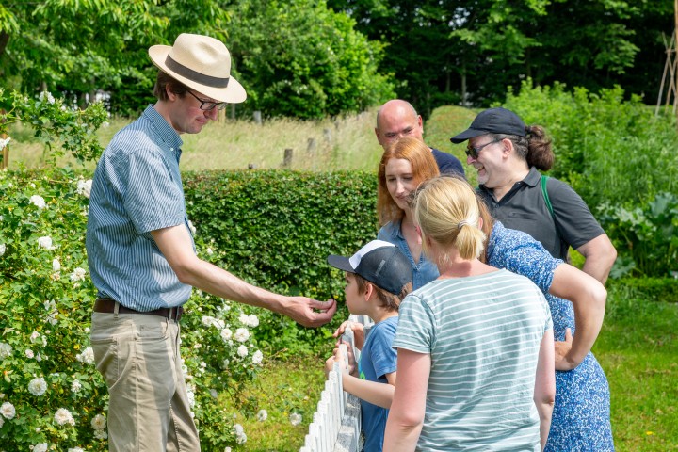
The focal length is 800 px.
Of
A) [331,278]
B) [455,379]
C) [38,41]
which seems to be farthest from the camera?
[38,41]

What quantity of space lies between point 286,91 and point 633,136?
13.3 metres

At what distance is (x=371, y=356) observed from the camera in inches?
112

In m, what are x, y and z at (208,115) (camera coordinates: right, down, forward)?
(-0.53, -0.45, 3.23)

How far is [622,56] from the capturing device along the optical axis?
3553cm

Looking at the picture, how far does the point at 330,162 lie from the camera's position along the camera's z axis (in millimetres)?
11500

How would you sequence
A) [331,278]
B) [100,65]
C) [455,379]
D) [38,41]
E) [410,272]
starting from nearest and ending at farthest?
1. [455,379]
2. [410,272]
3. [331,278]
4. [38,41]
5. [100,65]

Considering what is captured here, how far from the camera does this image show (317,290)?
776cm

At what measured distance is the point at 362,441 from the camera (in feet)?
11.5

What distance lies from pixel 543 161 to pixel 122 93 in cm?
2507

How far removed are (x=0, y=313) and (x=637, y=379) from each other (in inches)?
207

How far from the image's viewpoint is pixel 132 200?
9.58ft

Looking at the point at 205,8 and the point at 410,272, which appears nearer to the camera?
the point at 410,272

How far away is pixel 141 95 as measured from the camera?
27.5 metres

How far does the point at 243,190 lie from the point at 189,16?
4248 mm

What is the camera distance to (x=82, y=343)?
12.6 feet

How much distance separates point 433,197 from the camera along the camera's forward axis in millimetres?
2320

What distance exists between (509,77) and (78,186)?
37380 mm

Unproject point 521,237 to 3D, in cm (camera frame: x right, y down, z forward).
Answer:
(62, 4, 271)

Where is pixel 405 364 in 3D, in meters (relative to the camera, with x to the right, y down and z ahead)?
(0.18, 0.38, 2.17)

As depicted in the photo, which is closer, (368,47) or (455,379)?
(455,379)

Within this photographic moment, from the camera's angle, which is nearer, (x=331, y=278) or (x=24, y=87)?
(x=331, y=278)

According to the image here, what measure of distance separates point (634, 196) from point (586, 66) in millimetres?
29115
